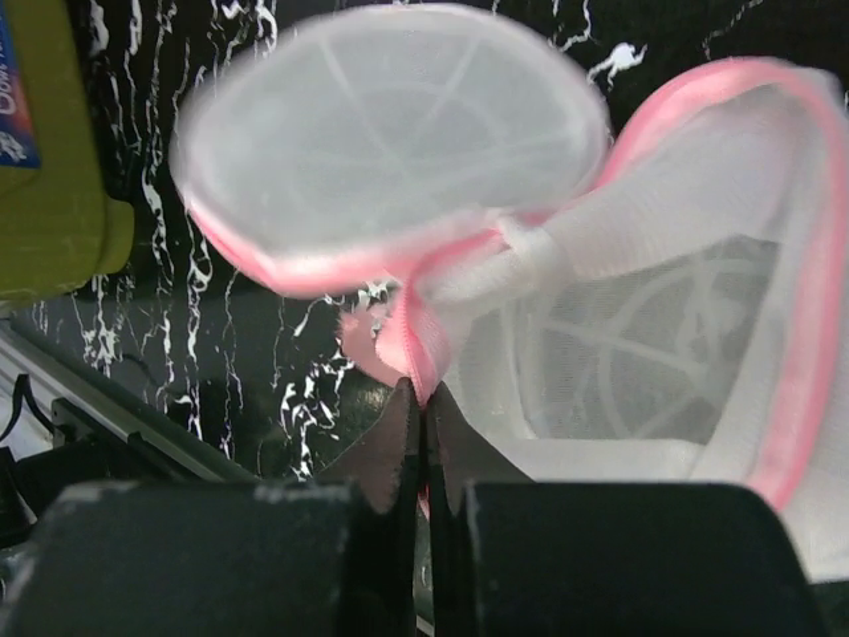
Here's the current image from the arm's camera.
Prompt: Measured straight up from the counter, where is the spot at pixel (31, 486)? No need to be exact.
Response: 8 cm.

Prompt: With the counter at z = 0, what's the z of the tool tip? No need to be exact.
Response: 11 cm.

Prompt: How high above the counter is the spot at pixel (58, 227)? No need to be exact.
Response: 6 cm.

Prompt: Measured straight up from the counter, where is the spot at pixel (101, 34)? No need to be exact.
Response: 0 cm.

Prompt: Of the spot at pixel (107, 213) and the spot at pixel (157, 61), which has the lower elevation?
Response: The spot at pixel (157, 61).

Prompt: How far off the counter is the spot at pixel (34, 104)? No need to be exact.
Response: 6 cm.

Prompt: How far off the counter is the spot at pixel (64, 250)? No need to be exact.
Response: 5 cm.

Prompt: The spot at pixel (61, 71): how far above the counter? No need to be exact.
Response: 4 cm.

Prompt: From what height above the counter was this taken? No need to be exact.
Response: 23 cm.

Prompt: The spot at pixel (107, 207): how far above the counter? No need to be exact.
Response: 2 cm.

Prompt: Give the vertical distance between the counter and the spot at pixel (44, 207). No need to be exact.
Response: 6 cm.

